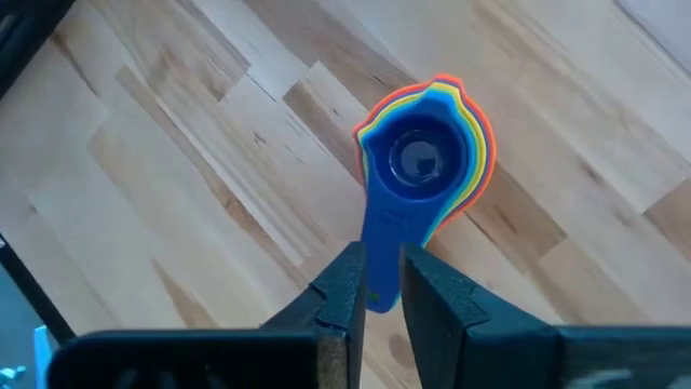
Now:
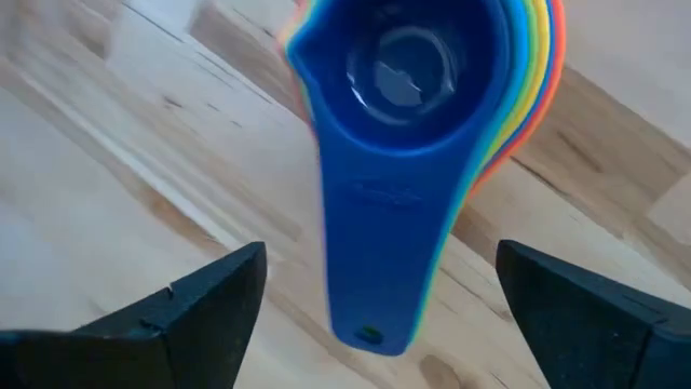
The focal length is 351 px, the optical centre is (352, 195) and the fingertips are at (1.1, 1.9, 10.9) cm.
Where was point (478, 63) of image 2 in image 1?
[452, 164]
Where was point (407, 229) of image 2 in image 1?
[404, 239]
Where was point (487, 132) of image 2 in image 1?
[451, 197]
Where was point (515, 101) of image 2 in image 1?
[467, 184]
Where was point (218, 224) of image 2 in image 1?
[273, 225]
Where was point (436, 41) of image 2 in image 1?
[435, 149]
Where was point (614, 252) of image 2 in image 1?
[518, 282]
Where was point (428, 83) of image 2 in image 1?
[426, 169]
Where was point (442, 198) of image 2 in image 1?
[425, 226]
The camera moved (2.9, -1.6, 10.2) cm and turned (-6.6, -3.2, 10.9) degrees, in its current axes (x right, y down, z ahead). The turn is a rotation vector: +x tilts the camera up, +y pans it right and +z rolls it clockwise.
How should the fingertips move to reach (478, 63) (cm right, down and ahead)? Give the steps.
Match in image 1: (452, 164)
Lens distortion: small
With the camera's turn undone = (452, 164) rotated by (6.6, 3.2, -10.9) degrees = (464, 101)
Disparity in y = 101 - 63 = 38 px
Pixels from centre = 101 - 195 = -94 px
Depth = (focal length * move down - pixels from centre * move ahead) / disparity = (351 * (-1.6) - (-94) * 10.2) / 38 = (-561.6 - (-958.8)) / 38 = 397.2 / 38 = 10.5 cm
Right of the camera = (x - centre x) * depth / focal length = (478 - 352) * 10.5 / 351 = 3.8 cm
Down from the camera = (y - centre y) * depth / focal length = (63 - 195) * 10.5 / 351 = -3.9 cm
From the fingertips = (right, down, depth) - fingertips = (3.8, -3.9, 10.5) - (1.1, 1.9, 10.9) = (2.7, -5.8, -0.4) cm
Between the fingers? no
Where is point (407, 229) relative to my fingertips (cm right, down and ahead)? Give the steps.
Match in image 1: (404, 239)
Lens distortion: small
With the camera's turn undone = (404, 239) rotated by (6.6, 3.2, -10.9) degrees = (427, 186)
Disparity in y = 186 - 229 = -43 px
Pixels from centre = 186 - 195 = -9 px
Depth = (focal length * move down - pixels from centre * move ahead) / disparity = (351 * (-1.6) - (-9) * 10.2) / (-43) = (-561.6 - (-91.8)) / (-43) = -469.8 / (-43) = 10.9 cm
Right of the camera = (x - centre x) * depth / focal length = (407 - 352) * 10.9 / 351 = 1.7 cm
Down from the camera = (y - centre y) * depth / focal length = (229 - 195) * 10.9 / 351 = 1.1 cm
From the fingertips = (right, down, depth) - fingertips = (1.7, 1.1, 10.9) - (1.1, 1.9, 10.9) = (0.6, -0.8, 0.0) cm
Between the fingers? yes
